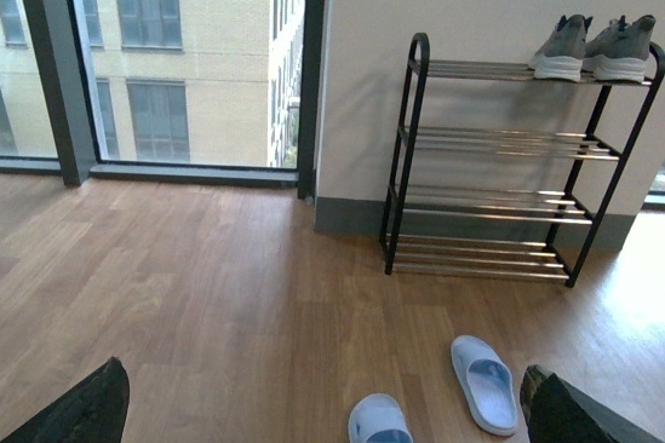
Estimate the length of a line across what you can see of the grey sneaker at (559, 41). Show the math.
True size ≈ 11.5 cm
Opposite edges: (552, 77), (565, 16)
Size in the image = sqrt((565 - 552)^2 + (77 - 16)^2) = 62 px
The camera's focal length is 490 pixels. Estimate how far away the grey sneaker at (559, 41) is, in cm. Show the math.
Depth = focal length * true size / size in the image = 490 * 11.5 / 62 = 90.9 cm
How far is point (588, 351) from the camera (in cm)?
91.8
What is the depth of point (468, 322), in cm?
98.7
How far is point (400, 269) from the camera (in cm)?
115.7
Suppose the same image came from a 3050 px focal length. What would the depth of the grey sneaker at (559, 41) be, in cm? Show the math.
Depth = focal length * true size / size in the image = 3050 * 11.5 / 62 = 565.7 cm
